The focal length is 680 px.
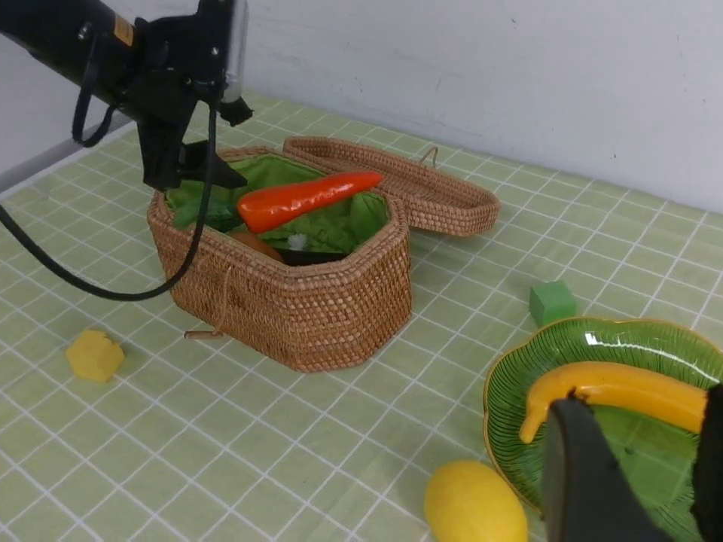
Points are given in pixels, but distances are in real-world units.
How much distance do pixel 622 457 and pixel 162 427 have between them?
40.9 centimetres

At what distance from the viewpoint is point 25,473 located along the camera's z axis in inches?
24.00

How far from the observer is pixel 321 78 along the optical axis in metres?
1.073

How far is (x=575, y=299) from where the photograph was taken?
673 mm

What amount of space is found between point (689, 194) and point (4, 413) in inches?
31.03

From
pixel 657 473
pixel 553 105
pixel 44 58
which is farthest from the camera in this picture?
pixel 553 105

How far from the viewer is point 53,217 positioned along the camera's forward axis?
935 millimetres

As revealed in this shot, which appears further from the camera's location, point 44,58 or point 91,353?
point 91,353

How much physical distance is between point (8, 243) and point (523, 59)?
695mm

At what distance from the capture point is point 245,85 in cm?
119.0

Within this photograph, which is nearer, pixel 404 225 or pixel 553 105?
pixel 404 225

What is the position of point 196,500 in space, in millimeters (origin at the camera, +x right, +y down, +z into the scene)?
(-138, 192, 573)

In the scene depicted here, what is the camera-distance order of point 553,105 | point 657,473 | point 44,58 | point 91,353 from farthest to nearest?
point 553,105, point 91,353, point 657,473, point 44,58

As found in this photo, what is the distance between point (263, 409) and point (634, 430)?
0.334m

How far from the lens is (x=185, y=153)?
0.541 m

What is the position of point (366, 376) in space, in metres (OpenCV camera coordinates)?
(0.005, 0.103, 0.663)

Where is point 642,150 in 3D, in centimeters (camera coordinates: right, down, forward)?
(34.0, -14.5, 82.4)

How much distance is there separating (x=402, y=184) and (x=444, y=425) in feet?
1.128

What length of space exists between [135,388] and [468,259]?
38.7 centimetres

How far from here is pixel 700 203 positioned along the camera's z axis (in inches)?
32.22

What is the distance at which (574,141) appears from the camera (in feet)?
2.864

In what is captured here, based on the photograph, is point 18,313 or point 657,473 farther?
point 18,313

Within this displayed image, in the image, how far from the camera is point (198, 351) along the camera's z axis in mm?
711
